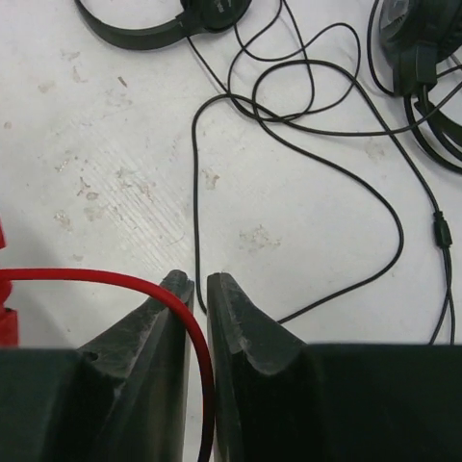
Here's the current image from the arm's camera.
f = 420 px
Distance of the small all-black headset at column 134, row 38 from the lens? Answer: 37.2 centimeters.
Tell me if the tool tip is pointed at the small all-black headset at column 134, row 38 with no more than 4 centimeters of miss. Write 1 for yes and 0 for no. Answer: 0
